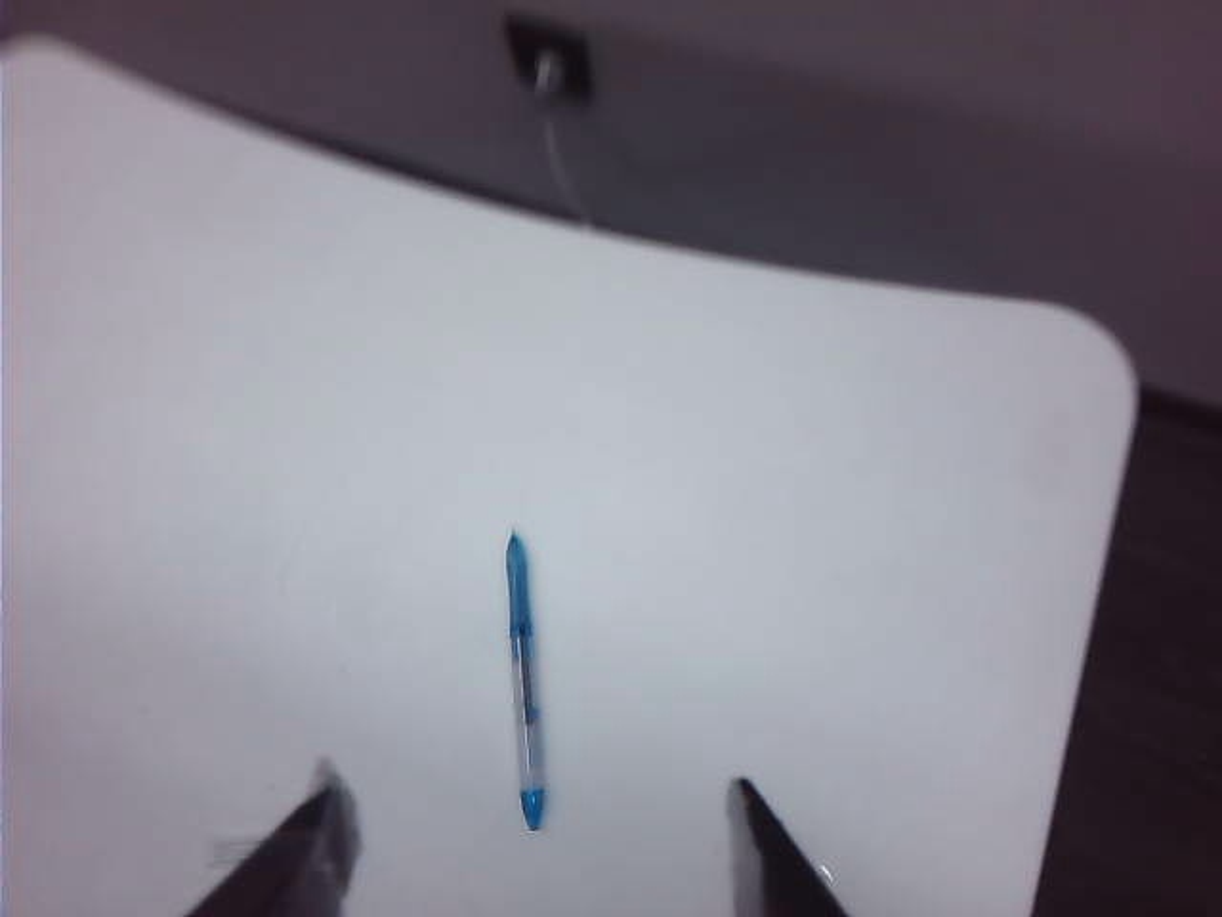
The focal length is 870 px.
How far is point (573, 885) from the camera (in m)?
0.392
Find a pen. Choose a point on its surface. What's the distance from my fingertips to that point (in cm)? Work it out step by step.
Where the fingertips would meet: pixel (540, 794), depth ≈ 9.6 cm
Pen: pixel (531, 791), depth ≈ 40.4 cm
Forward = object depth − fingertip depth = 40.4 − 9.6 = 30.8 cm
Right of the fingertips ≈ -3.3 cm
Down from the fingertips ≈ 11.9 cm
Distance = √(forward² + right² + down²) = √(30.8² + (-3.3)² + 11.9²) = 33.2 cm
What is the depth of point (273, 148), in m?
0.526
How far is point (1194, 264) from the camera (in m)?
0.824
